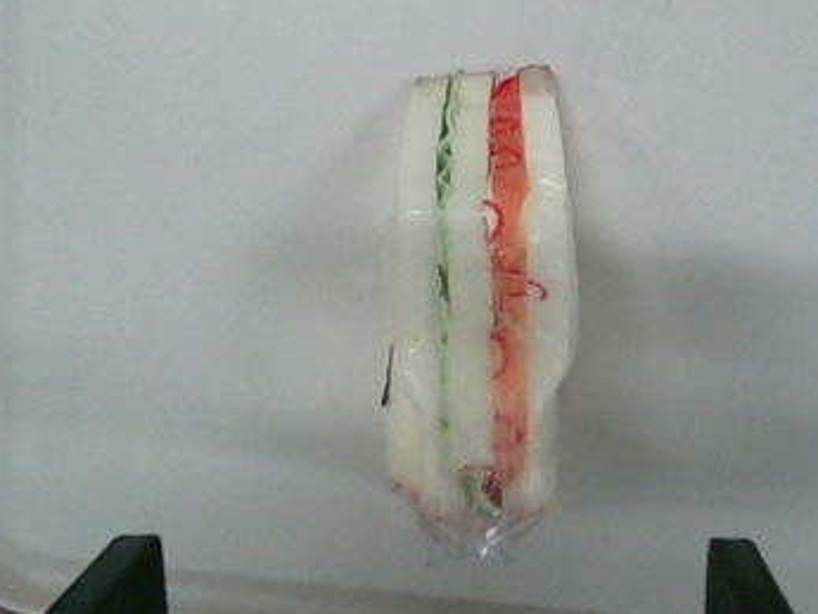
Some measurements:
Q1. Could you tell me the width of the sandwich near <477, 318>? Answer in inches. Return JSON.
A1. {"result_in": 1.9}

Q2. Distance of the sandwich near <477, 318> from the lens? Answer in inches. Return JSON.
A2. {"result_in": 9.5}

